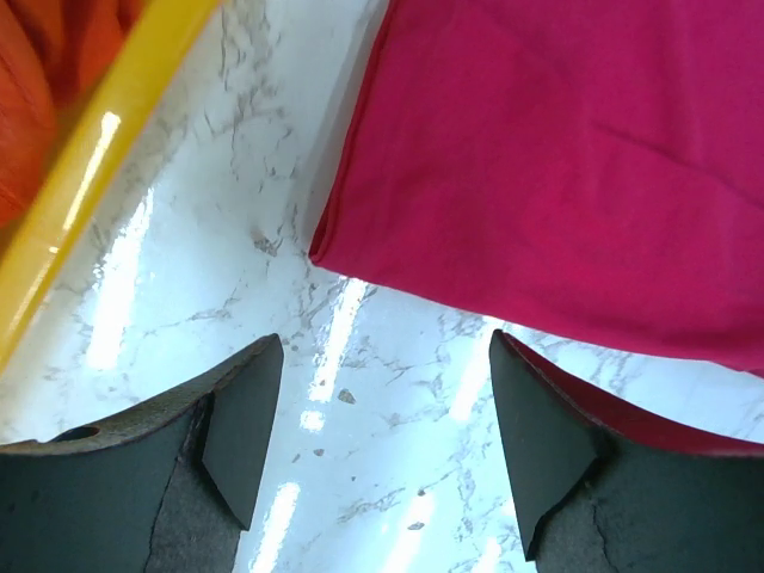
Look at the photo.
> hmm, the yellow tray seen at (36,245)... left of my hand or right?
Left
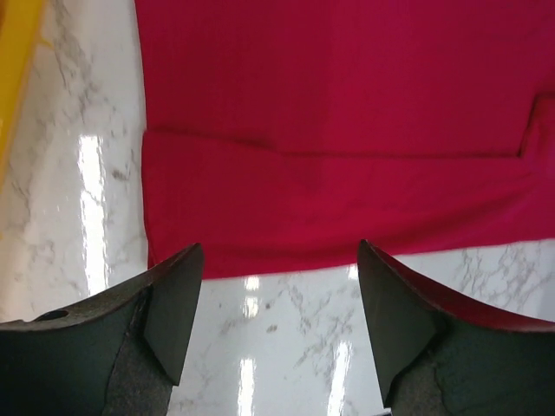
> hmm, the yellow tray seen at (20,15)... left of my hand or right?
Left
